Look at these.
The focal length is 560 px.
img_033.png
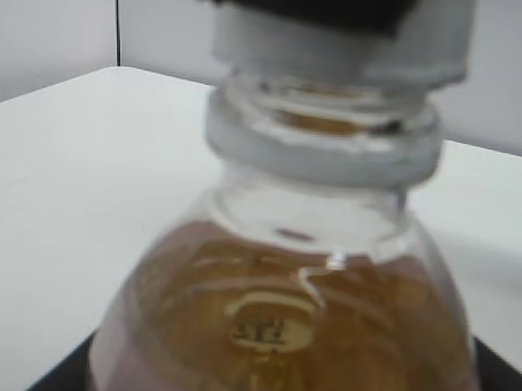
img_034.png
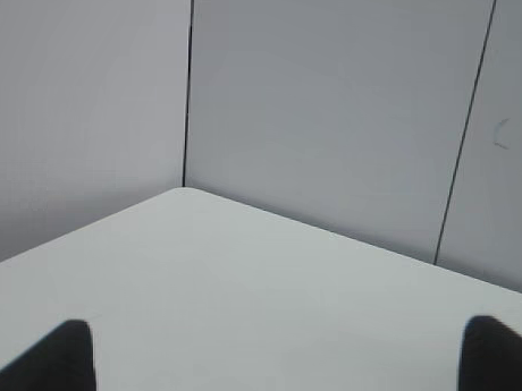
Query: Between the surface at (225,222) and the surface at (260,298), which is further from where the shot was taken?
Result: The surface at (225,222) lies farther out.
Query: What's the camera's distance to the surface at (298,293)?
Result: The camera is 58.7 centimetres from the surface at (298,293).
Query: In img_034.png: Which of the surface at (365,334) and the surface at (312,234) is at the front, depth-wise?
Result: The closer one is the surface at (365,334).
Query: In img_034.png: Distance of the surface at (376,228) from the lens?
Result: Looks like 72.3 centimetres.
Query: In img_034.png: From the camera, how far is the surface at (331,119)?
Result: 71.4 centimetres.
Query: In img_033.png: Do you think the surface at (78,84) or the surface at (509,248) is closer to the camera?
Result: The surface at (509,248) is nearer.
